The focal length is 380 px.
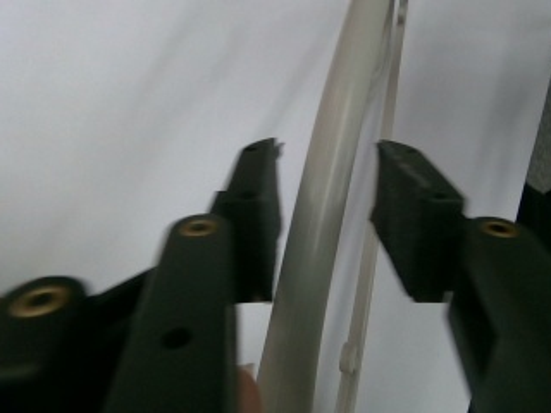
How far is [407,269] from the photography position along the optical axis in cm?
9.2

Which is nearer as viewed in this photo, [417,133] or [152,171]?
[152,171]

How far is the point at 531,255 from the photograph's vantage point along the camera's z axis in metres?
0.069

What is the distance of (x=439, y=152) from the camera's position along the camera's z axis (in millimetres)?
331

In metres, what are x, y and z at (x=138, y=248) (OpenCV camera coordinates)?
(-0.099, 0.031, 0.281)

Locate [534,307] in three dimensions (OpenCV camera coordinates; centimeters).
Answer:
(4.2, 1.7, 5.7)

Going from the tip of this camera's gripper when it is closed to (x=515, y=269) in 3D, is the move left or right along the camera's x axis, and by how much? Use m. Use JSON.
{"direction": "right", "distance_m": 0.031}

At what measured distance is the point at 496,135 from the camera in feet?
1.127

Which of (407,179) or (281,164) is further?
(281,164)

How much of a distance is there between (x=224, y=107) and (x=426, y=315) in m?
0.238

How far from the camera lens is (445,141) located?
33.5cm

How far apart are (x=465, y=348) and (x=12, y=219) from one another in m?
0.302

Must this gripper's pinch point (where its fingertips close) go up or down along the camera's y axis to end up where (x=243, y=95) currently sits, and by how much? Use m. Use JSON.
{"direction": "up", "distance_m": 0.090}

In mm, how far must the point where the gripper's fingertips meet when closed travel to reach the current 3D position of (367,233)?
209

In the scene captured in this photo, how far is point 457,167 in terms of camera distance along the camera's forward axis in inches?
12.99

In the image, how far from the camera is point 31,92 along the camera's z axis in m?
0.302

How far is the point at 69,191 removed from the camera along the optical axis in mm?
286

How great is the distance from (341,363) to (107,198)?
0.701 ft

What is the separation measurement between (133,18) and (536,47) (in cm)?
40.2

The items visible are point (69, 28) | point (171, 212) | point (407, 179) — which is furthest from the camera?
point (69, 28)

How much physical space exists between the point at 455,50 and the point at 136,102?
0.305 metres

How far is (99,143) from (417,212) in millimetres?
275

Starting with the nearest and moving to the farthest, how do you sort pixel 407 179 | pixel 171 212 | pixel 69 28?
pixel 407 179, pixel 171 212, pixel 69 28

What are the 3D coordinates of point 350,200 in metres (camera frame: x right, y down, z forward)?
(0.063, -0.005, 0.310)

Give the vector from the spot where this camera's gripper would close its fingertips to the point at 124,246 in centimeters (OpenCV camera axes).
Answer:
(-12.2, 3.4, 17.4)

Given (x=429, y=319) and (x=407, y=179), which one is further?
(x=429, y=319)

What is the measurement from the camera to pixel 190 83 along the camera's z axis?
319mm
